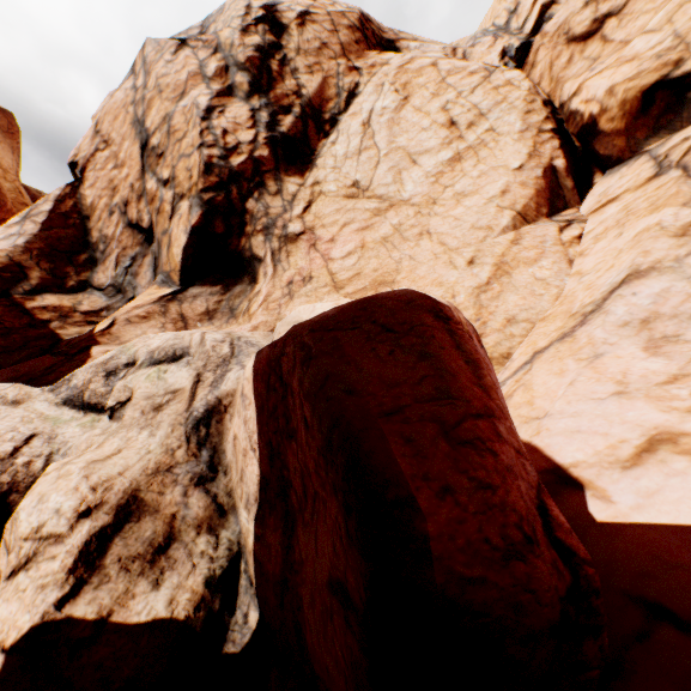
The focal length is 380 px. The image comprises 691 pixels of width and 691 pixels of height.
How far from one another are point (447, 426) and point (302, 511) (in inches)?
59.6

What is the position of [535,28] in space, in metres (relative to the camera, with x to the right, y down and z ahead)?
(9.22, -15.30, 18.51)

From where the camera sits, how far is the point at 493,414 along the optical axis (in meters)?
2.45

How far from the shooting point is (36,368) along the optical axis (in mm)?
11224

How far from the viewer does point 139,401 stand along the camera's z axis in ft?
19.2

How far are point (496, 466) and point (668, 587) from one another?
2.54 meters

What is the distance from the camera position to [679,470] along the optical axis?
4054 mm

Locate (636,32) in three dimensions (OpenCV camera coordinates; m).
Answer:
(10.19, -10.91, 13.29)

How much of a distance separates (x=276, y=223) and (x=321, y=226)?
2.01m

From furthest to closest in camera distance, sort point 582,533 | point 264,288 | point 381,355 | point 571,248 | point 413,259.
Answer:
point 264,288 → point 413,259 → point 571,248 → point 582,533 → point 381,355

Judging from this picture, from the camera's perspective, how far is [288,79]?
17880mm

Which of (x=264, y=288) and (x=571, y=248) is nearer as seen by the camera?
(x=571, y=248)

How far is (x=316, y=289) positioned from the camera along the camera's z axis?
1266 cm

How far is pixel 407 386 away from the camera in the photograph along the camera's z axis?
2.56m

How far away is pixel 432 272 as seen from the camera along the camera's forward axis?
1137 cm

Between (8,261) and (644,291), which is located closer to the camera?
(644,291)

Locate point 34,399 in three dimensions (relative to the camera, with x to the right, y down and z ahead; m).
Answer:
(-6.86, 1.20, 8.67)

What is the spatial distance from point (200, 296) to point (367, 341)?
1353cm

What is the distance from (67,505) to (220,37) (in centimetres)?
2121

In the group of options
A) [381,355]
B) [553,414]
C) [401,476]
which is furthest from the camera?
[553,414]

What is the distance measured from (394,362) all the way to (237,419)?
2.69 metres

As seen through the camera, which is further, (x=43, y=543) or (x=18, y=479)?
(x=18, y=479)

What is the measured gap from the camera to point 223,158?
15.5 meters
